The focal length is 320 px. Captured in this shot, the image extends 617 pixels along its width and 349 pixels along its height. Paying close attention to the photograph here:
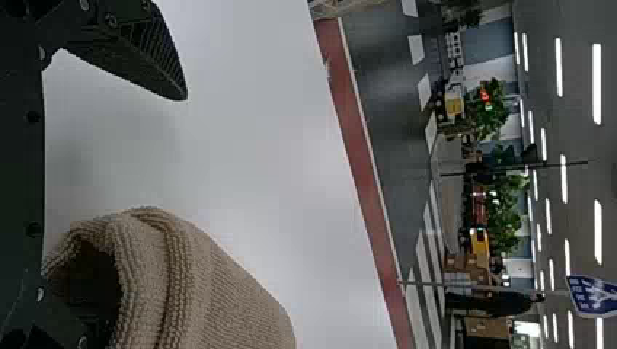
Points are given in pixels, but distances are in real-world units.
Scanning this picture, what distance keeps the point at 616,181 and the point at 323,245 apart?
6.263 metres

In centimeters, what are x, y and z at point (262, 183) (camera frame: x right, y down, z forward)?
(-4.6, 1.1, 31.4)

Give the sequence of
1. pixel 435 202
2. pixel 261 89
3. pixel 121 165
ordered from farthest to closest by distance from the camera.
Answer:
pixel 435 202 > pixel 261 89 > pixel 121 165

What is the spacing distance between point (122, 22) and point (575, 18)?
7.816m

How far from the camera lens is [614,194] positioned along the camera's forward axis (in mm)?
4754

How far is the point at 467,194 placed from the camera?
903.5 centimetres

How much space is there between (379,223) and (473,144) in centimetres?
685.7

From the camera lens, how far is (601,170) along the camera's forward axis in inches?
201.02

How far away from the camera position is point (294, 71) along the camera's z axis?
393 millimetres

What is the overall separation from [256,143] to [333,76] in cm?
245.0

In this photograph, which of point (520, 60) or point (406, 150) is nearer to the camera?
point (406, 150)

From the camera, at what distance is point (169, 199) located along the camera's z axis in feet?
0.724

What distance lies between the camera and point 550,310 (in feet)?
23.478

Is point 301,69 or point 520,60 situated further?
point 520,60

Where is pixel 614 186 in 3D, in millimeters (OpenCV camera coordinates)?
(4638, 209, 4733)

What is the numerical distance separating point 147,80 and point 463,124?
9061 millimetres

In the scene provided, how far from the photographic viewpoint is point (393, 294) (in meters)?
3.416

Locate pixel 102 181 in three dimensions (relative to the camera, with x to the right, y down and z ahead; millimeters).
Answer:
(-121, 5, 183)

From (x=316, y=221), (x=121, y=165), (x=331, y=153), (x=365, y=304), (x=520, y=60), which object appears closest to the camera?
(x=121, y=165)

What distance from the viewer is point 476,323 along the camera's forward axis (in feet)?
22.819

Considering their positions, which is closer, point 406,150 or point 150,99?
point 150,99

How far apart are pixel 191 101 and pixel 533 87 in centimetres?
1068.5

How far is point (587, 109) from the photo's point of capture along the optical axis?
546.7cm
